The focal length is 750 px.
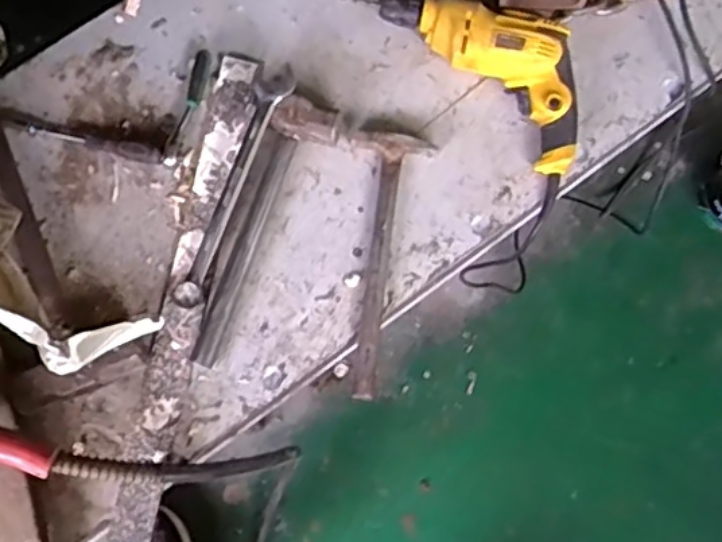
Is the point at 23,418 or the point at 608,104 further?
the point at 608,104

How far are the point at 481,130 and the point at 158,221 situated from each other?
15.34 inches

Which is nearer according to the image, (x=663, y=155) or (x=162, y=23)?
(x=162, y=23)

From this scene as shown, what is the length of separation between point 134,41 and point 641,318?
972 millimetres

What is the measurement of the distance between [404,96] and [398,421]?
65.4cm

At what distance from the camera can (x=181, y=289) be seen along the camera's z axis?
83.1cm

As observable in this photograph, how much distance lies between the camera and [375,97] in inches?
35.13

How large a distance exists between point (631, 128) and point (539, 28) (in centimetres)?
16.4

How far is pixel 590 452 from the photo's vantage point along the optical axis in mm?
1320

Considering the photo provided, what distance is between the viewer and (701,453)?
4.365 feet

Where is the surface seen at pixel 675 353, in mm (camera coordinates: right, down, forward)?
(562, 148, 1347)

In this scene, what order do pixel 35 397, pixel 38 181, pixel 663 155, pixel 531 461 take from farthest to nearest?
pixel 663 155
pixel 531 461
pixel 38 181
pixel 35 397

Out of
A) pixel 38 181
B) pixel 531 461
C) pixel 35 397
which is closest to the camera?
pixel 35 397

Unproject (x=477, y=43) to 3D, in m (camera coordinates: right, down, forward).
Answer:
(0.132, -0.257, 0.852)

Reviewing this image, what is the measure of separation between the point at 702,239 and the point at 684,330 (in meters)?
0.178

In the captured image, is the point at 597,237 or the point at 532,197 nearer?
the point at 532,197

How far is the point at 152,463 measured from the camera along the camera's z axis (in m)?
0.793

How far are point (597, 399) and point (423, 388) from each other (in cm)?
31.2

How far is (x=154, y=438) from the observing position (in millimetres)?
801

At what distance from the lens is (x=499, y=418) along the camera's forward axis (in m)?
1.323

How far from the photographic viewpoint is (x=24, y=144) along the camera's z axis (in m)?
0.869

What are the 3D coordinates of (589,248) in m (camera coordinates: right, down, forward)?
(0.418, -0.041, 1.380)

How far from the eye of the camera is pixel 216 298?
817 millimetres
